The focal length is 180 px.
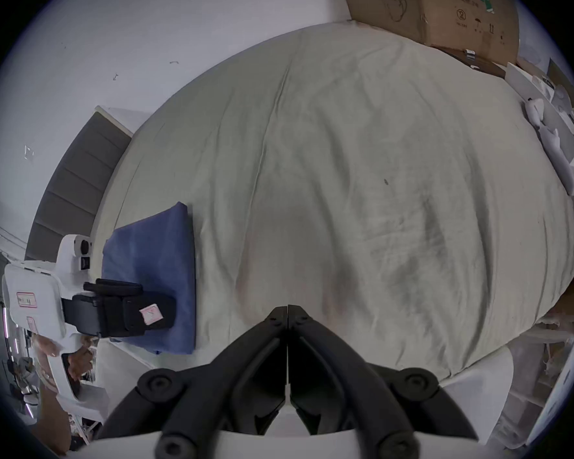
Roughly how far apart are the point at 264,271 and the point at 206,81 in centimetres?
77.9

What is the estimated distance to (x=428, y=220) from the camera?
0.12 m

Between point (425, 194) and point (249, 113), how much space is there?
0.930ft

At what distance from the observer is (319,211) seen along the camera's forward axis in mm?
161

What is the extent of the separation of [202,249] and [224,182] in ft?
0.29

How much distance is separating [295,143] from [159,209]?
0.25 metres

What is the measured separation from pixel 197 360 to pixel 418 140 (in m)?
0.34

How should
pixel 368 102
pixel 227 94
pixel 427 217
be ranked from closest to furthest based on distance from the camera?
pixel 427 217, pixel 368 102, pixel 227 94

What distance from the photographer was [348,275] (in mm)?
134

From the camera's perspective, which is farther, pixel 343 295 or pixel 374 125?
pixel 374 125

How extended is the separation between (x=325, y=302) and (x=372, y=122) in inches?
7.77

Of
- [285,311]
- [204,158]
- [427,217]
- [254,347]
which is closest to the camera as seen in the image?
[254,347]

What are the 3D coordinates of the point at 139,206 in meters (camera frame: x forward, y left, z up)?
(0.317, 0.322, 0.051)

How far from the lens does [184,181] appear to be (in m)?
0.26

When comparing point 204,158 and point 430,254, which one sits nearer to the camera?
point 430,254

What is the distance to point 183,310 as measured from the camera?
6.52 inches

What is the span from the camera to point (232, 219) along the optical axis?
0.634 ft

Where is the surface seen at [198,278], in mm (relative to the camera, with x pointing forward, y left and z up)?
(184, 97, -53)

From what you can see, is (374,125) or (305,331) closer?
(305,331)

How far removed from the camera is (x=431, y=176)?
13.3 centimetres

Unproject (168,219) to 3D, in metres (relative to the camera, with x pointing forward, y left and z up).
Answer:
(0.193, 0.143, 0.013)

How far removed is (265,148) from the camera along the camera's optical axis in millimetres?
216

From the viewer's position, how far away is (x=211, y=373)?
0.154 feet
